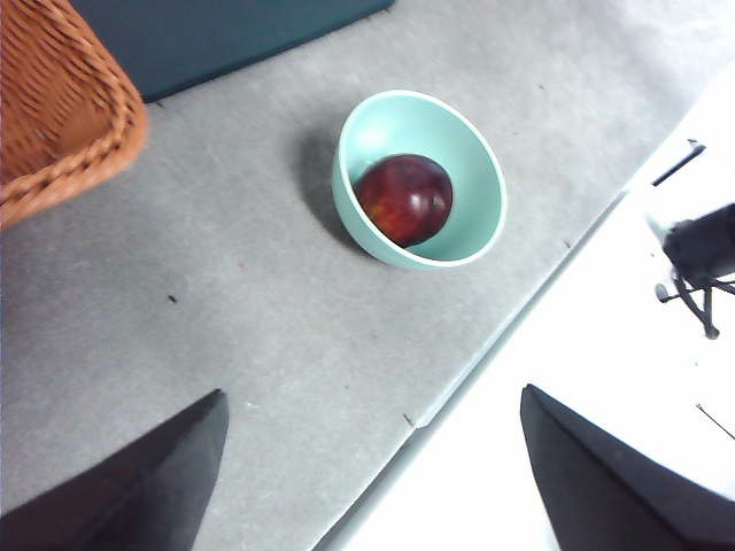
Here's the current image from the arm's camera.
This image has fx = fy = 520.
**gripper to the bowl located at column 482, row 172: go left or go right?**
right

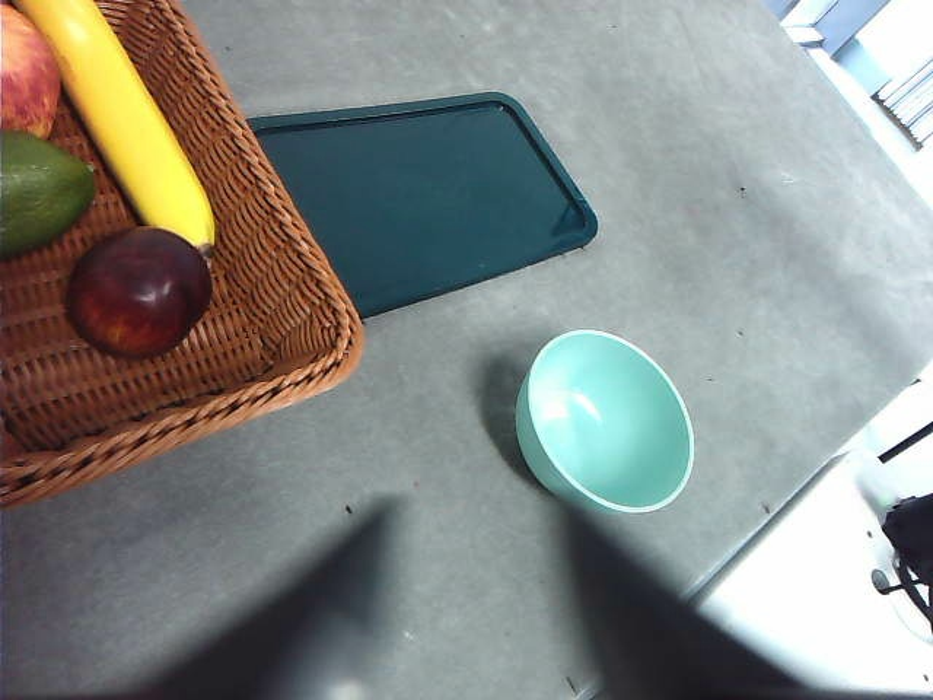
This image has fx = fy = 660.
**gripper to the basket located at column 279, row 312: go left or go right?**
left

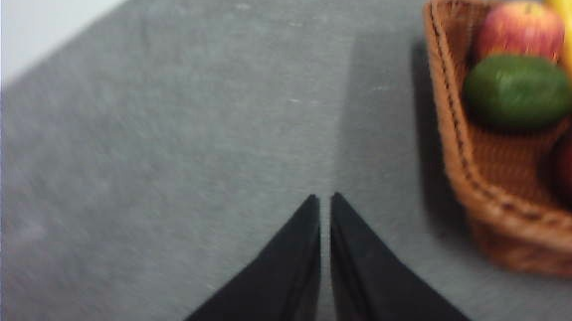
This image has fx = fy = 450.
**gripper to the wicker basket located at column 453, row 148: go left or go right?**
right

